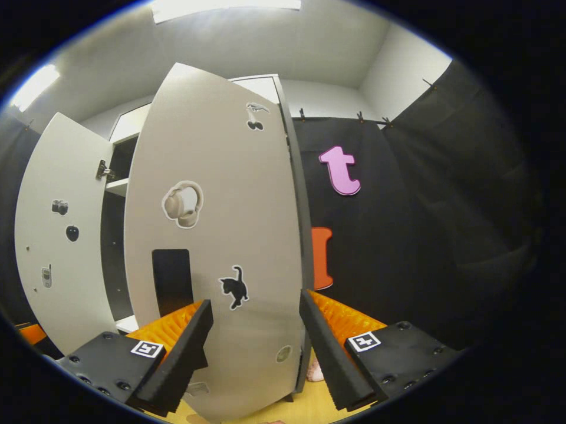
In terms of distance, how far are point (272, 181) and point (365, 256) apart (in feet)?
2.34

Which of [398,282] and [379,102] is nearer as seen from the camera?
[398,282]

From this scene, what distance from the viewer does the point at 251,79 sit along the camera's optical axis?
1.378 feet

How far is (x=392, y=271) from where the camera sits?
776 mm

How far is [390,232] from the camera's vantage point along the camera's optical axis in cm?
81.5

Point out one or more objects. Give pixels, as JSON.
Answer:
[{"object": "plush toy", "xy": [314, 371]}]

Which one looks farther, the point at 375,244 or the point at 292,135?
the point at 375,244

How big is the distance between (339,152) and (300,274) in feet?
2.69

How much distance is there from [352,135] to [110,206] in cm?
117.5

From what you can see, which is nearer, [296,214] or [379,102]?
[296,214]

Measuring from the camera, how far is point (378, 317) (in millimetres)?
738

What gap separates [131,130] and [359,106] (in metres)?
1.94

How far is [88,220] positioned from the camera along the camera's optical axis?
0.27 meters

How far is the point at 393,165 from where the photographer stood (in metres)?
0.89

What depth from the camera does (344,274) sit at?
79.6 centimetres

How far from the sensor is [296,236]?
1.031 ft

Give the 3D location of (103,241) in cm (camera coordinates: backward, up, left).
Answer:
(-32.4, -8.9, 46.8)

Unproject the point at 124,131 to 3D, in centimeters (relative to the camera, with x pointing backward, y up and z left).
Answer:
(-35.3, 28.0, 44.3)
